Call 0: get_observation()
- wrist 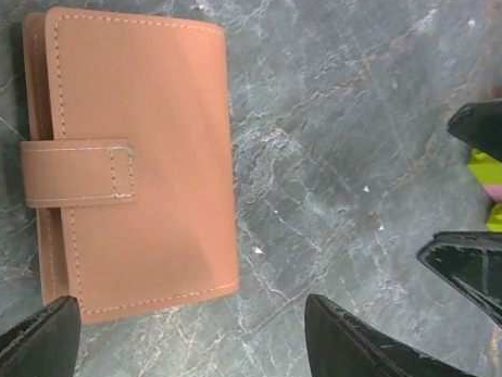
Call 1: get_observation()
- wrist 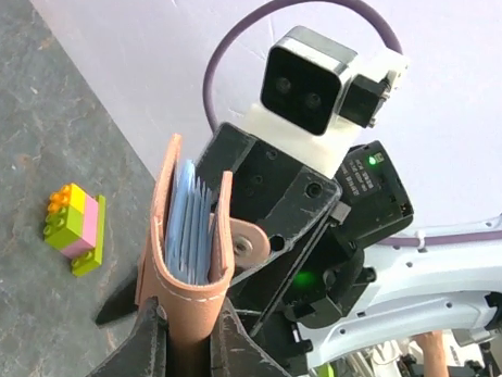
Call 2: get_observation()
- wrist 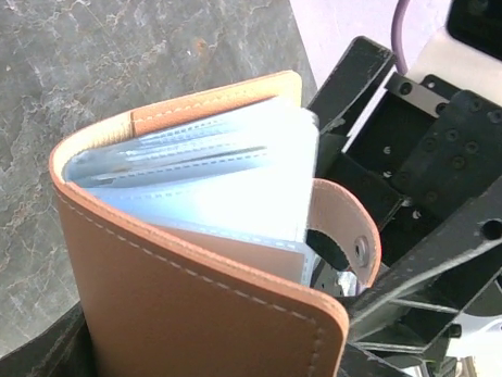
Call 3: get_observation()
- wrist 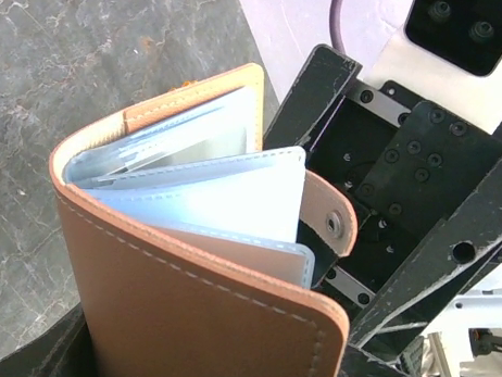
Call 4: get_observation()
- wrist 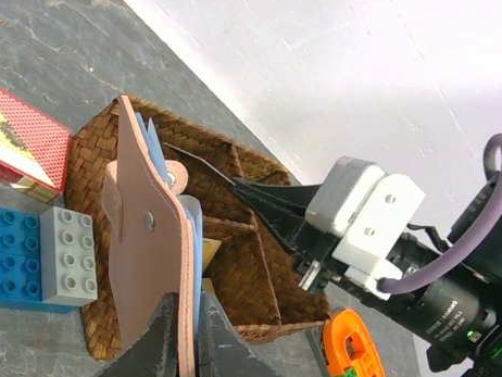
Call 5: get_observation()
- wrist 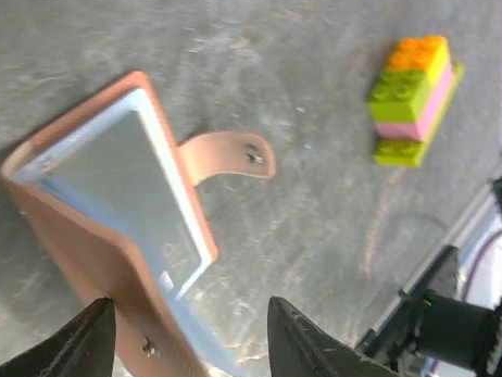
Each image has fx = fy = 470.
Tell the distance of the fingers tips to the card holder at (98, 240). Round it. 0.04 meters
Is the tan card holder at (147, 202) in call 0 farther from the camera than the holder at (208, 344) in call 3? Yes
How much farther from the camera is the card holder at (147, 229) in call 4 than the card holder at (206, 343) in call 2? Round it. 0.07 meters
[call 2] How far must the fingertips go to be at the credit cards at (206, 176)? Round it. 0.05 meters
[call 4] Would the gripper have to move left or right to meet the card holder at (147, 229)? Left
